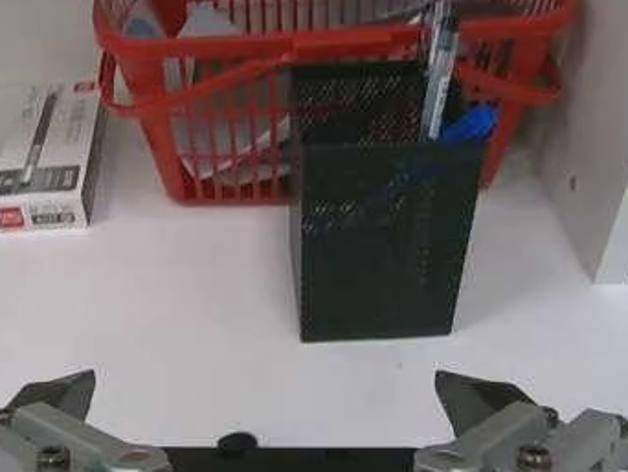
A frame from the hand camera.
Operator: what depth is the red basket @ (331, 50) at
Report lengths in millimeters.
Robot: 335mm
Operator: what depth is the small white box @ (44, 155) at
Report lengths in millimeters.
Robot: 428mm
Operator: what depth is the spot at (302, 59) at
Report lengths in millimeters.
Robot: 335mm
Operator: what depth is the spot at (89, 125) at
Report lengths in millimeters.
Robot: 455mm
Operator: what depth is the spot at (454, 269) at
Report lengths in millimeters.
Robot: 326mm
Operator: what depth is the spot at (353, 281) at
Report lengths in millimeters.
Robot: 325mm
